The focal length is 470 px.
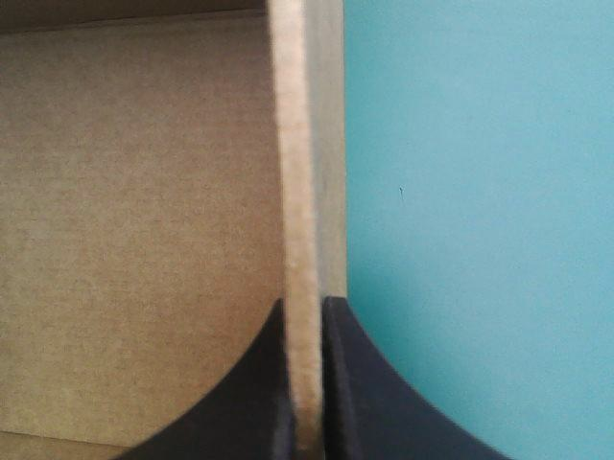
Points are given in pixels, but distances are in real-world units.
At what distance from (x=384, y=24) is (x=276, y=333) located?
426 millimetres

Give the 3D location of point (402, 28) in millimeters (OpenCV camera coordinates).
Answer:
(92, -172, 456)

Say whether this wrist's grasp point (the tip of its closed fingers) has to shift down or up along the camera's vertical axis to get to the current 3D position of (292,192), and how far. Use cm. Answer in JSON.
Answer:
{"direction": "up", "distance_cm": 3.5}

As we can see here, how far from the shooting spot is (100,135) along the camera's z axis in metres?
0.178

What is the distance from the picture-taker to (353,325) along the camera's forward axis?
10.2cm

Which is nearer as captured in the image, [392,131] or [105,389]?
[105,389]

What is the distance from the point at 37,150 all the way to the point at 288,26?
15.2 cm

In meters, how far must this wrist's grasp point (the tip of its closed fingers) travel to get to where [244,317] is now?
0.067

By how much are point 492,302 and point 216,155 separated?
0.275m

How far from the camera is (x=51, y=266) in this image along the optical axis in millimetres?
190

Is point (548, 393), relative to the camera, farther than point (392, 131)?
No

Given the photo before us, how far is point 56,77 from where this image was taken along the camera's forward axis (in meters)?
0.177

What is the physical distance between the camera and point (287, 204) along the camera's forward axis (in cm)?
7.5

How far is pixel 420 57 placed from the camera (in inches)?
17.44

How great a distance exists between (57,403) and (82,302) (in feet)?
0.159

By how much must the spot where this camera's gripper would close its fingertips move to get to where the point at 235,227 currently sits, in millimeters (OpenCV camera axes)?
(-28, -25, 56)

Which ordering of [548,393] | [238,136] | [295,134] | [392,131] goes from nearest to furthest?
1. [295,134]
2. [238,136]
3. [548,393]
4. [392,131]

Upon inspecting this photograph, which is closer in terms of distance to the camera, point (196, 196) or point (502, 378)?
point (196, 196)

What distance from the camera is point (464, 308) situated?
0.368 meters

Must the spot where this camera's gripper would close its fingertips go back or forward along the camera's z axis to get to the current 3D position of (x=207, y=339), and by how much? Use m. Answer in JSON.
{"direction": "forward", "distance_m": 0.065}

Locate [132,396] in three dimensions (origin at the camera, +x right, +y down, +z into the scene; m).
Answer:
(-0.071, 0.077, 0.196)

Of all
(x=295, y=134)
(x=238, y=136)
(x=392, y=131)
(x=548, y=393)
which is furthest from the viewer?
(x=392, y=131)

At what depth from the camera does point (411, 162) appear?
41.4 cm

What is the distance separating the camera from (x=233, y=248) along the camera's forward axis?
0.179 m

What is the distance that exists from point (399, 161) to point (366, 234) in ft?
0.235

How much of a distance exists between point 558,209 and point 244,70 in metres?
0.306

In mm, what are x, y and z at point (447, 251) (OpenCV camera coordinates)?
(114, 35, 384)
